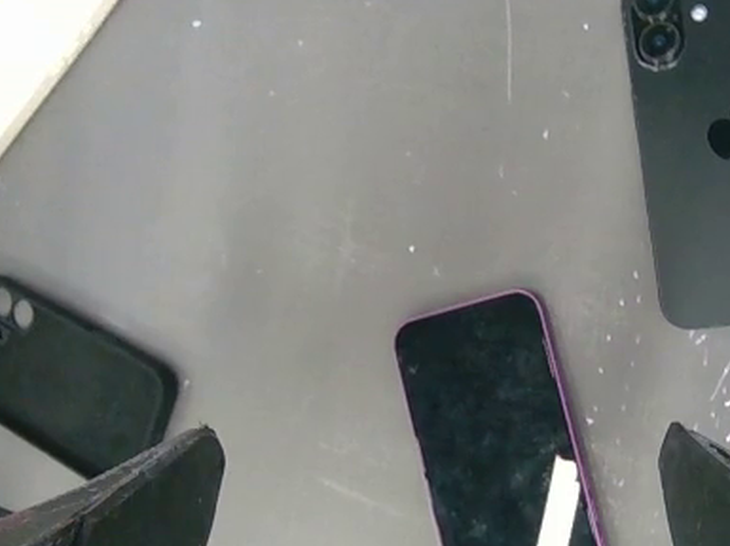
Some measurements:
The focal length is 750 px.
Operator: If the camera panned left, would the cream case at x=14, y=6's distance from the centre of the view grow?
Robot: No.
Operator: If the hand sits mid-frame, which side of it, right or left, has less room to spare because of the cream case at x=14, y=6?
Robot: Left.
